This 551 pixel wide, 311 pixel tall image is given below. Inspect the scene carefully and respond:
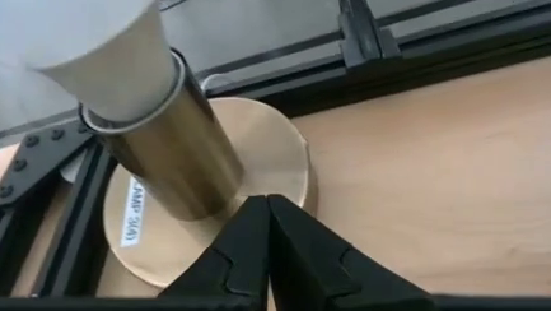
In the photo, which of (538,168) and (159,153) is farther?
(538,168)

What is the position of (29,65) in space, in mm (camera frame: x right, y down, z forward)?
(-59, -21, 92)

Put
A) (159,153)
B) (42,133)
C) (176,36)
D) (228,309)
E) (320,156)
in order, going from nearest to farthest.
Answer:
(228,309) < (159,153) < (320,156) < (42,133) < (176,36)

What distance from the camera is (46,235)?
0.689 feet

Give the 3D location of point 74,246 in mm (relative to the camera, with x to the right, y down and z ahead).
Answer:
(-91, 41, 179)

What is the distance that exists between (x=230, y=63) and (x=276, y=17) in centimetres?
36.4

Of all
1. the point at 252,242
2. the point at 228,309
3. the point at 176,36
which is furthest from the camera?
the point at 176,36

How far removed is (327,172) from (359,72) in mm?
51

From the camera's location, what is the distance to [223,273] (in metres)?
0.065

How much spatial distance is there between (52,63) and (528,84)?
0.192 m

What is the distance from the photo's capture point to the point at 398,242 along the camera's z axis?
160 mm

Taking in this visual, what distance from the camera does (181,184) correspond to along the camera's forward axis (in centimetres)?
14.8

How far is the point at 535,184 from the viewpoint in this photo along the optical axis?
162mm

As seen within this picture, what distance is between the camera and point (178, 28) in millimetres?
2343

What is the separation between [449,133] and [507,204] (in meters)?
0.040

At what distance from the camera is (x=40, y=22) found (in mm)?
84

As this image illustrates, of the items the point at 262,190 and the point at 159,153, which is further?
the point at 262,190

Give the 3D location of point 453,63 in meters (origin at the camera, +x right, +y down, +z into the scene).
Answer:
(0.083, -0.043, 0.201)

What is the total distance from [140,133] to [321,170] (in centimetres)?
9.3

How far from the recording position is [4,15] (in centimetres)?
8.1

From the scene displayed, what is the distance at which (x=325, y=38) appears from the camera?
1.808m

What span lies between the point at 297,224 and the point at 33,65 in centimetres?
7.2

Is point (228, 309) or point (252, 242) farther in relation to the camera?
point (252, 242)
